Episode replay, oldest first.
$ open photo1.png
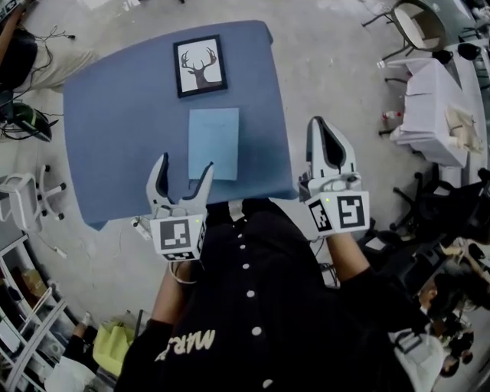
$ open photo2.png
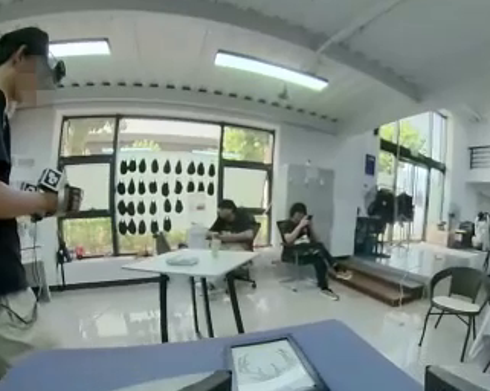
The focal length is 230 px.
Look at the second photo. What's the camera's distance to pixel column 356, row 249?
4.28m

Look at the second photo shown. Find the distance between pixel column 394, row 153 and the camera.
4.95m

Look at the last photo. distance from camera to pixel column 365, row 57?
2.39m

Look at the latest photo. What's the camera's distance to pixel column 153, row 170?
4.10m

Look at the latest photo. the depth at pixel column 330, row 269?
2.73m

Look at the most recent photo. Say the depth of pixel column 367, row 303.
2.31m

